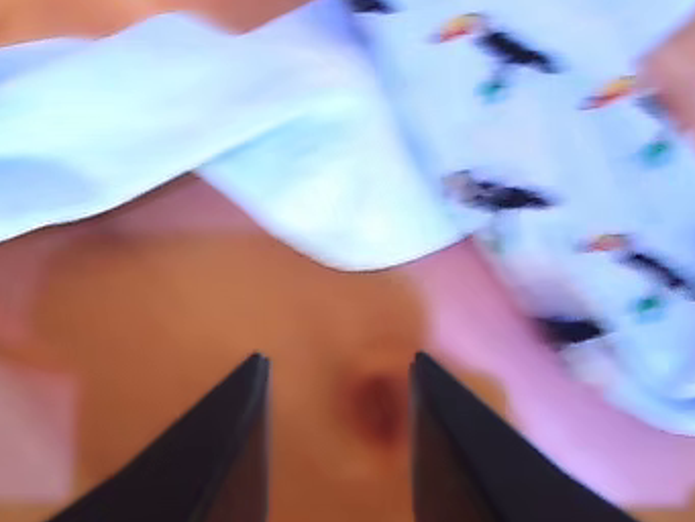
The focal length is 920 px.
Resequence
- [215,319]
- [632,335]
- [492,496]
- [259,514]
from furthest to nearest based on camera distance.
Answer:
1. [215,319]
2. [632,335]
3. [259,514]
4. [492,496]

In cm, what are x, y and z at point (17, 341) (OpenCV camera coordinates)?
(-8.0, 1.9, 22.4)

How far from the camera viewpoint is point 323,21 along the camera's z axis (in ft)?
0.730

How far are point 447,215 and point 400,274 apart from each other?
0.062ft

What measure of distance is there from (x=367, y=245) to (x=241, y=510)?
0.117 meters

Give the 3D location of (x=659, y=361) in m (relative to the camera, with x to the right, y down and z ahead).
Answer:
(0.066, 0.021, 0.201)

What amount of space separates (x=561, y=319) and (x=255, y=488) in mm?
112

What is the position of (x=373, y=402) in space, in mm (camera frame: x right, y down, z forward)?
(6, 33, 220)

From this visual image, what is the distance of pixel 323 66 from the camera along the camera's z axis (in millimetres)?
210

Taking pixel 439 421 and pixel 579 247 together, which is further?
pixel 579 247

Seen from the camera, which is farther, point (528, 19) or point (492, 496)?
point (528, 19)

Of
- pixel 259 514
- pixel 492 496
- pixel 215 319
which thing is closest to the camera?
pixel 492 496

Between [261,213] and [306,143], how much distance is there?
0.023m

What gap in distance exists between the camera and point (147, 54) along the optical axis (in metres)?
0.204

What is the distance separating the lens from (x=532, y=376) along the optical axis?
0.220 m

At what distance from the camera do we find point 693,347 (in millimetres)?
201

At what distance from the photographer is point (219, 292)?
225 mm

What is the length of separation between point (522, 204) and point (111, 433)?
10.9 cm

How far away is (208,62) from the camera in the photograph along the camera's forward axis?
0.673ft

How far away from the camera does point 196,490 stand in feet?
0.304

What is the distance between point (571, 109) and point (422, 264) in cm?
5.1

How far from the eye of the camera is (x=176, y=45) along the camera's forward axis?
0.205 metres

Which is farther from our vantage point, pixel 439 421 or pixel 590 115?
pixel 590 115
